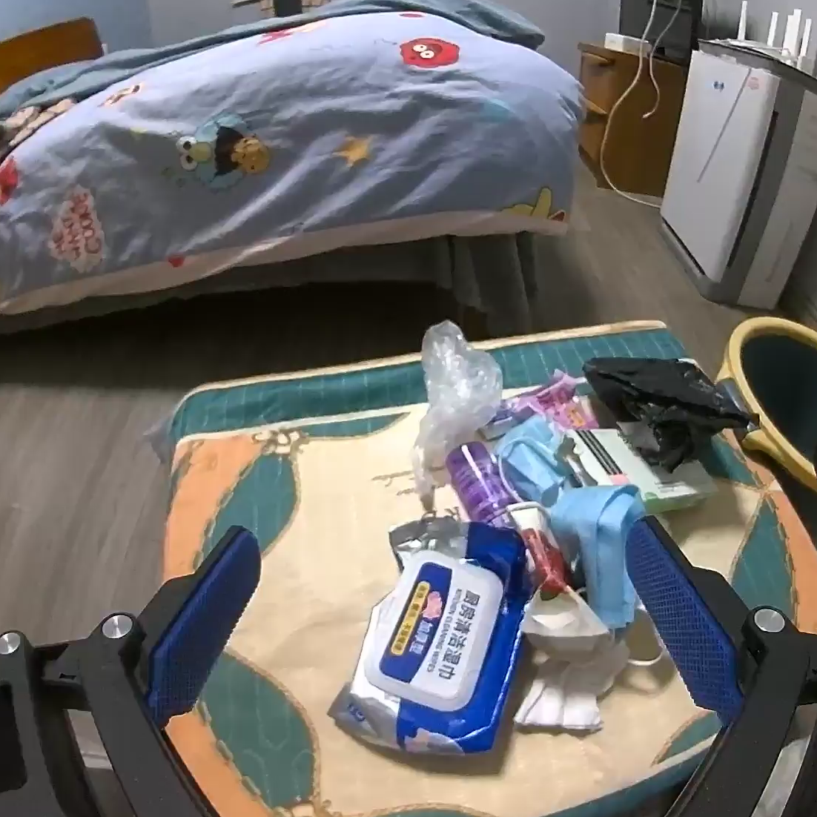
### Estimate the distance that separates the blue face mask at <532, 471> and the wet wipes pack at <442, 648>. Give it in m.
0.135

### Is the purple tube more than 0.05 m in width? Yes or no?
No

### What's the depth of the purple tube in this frame (m)?
0.311

### Which is closest to the camera between the wet wipes pack at <442, 648> and the blue face mask at <532, 471>?
wet wipes pack

